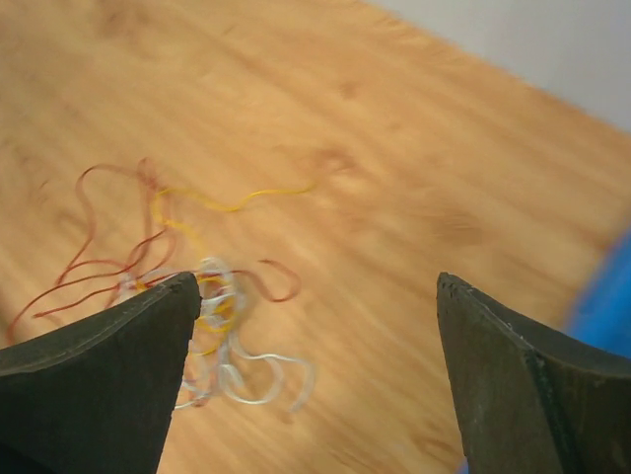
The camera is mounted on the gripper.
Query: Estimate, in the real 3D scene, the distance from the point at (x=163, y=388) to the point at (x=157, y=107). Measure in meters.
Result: 0.36 meters
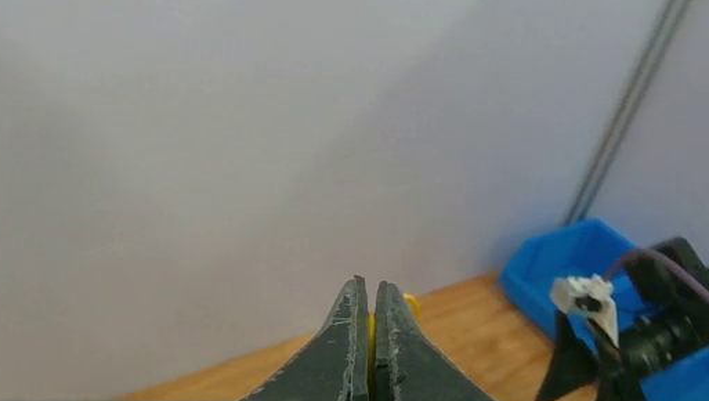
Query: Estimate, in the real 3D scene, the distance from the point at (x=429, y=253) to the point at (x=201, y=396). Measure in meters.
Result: 0.41 meters
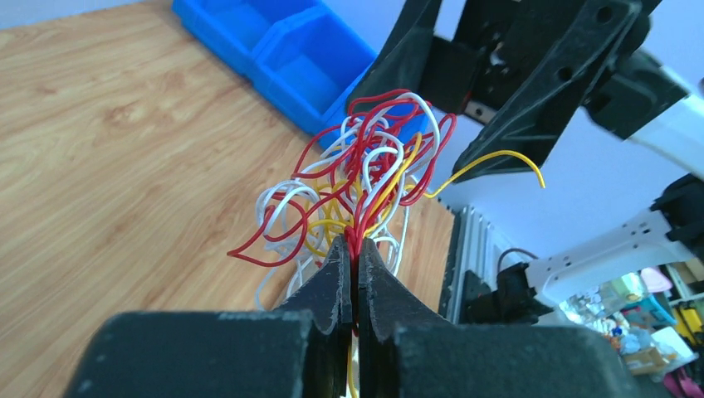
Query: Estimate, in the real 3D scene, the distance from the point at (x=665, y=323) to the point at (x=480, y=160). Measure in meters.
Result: 4.36 meters
